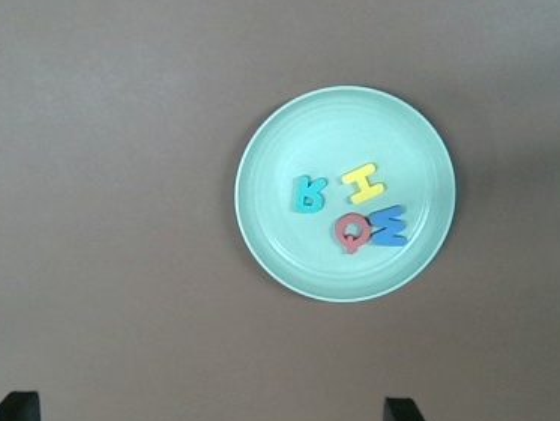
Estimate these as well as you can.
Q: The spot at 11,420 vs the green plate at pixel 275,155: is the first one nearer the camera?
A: Yes
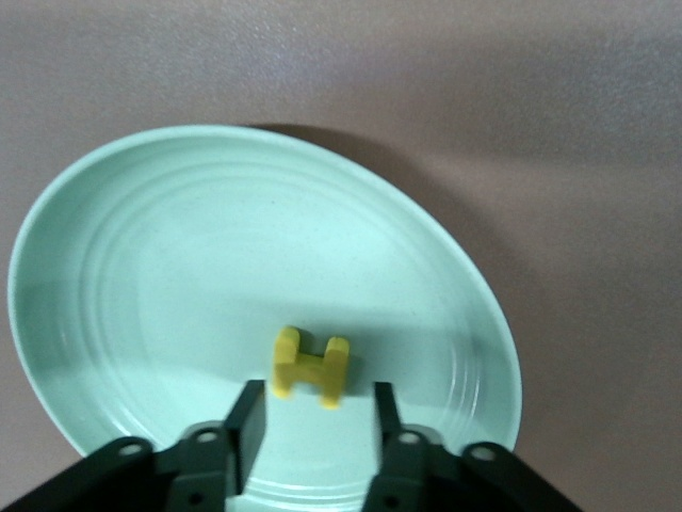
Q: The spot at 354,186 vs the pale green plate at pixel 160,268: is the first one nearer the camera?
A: Yes
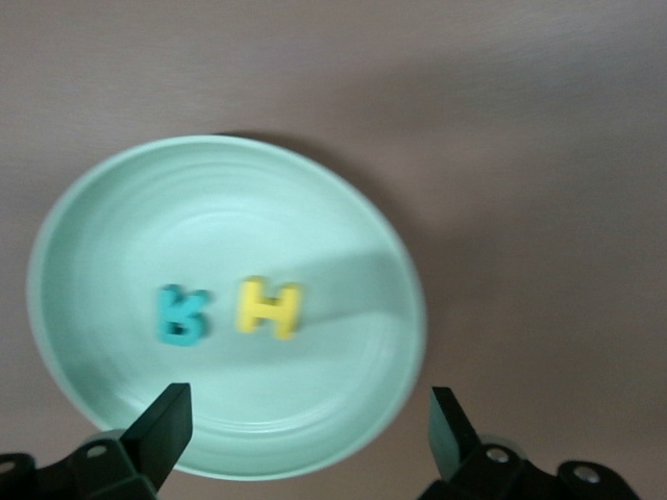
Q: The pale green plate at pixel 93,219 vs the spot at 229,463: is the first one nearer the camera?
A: Yes
